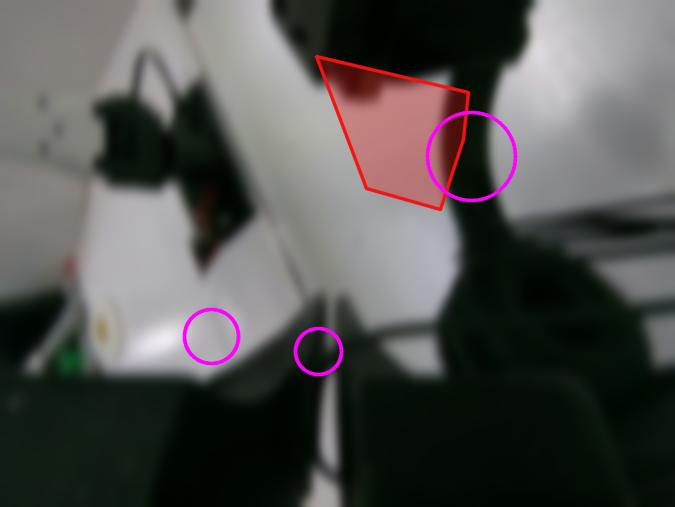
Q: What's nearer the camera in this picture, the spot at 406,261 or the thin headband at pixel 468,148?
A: The thin headband at pixel 468,148, by the look of it.
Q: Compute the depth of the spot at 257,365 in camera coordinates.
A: It's about 8.2 cm away.
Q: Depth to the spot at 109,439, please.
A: Its depth is about 3.1 cm.
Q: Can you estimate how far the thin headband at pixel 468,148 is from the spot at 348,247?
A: Roughly 22.2 cm.
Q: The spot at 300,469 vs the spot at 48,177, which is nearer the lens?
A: That would be the spot at 300,469.
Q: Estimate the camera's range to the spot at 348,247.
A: I'd estimate 38.4 cm.
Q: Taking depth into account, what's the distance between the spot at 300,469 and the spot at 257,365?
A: They're about 2.3 cm apart.
